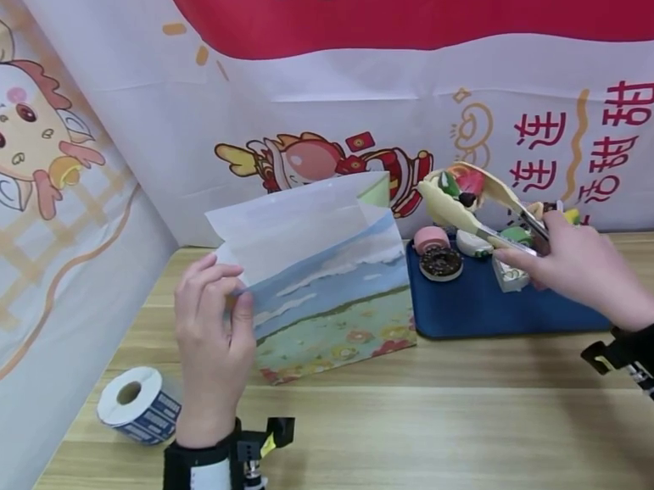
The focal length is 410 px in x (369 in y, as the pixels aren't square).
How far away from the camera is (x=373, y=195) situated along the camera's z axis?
455mm

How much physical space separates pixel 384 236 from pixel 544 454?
334mm

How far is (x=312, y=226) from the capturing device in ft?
1.63

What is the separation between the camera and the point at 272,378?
56.7 cm

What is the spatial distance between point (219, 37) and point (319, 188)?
0.24 metres

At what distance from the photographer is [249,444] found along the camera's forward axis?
0.38 meters

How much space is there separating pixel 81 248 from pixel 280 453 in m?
0.42

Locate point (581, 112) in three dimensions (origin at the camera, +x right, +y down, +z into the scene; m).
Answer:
(0.346, -0.200, 0.509)

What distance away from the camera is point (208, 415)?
36.3cm

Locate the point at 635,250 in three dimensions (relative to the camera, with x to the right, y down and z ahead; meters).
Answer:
(0.517, 0.011, 0.632)

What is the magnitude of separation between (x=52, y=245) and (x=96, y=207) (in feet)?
0.29

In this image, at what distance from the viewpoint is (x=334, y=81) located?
512 mm

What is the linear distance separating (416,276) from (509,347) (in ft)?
0.61

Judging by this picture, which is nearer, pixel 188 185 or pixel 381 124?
pixel 381 124

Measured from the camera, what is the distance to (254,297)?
0.40 meters

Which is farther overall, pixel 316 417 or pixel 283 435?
pixel 316 417

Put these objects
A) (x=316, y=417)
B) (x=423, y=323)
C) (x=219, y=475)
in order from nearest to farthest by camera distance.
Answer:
(x=219, y=475) < (x=316, y=417) < (x=423, y=323)

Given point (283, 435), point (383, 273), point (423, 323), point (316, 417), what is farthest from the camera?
point (423, 323)

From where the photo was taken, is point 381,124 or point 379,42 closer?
point 379,42

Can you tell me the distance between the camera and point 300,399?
0.56 m

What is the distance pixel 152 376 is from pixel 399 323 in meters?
0.31

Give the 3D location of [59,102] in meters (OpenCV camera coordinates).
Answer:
(-0.372, -0.223, 0.607)

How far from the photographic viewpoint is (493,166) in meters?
0.63
